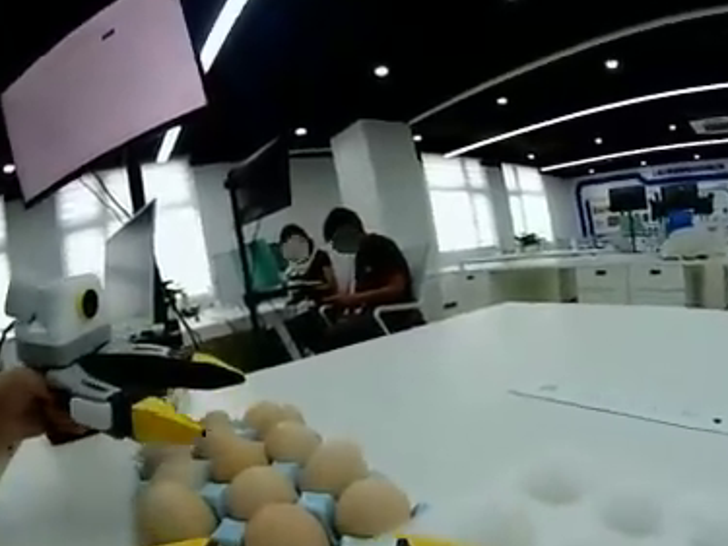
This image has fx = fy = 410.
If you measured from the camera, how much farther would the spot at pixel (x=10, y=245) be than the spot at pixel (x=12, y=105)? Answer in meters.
Approximately 2.634 metres.

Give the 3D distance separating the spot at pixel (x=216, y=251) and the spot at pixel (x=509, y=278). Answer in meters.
That's roughly 3.191 metres.

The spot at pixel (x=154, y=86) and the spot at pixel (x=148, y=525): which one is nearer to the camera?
Going with the spot at pixel (x=148, y=525).

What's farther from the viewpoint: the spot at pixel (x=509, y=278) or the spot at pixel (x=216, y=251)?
The spot at pixel (x=216, y=251) is farther.

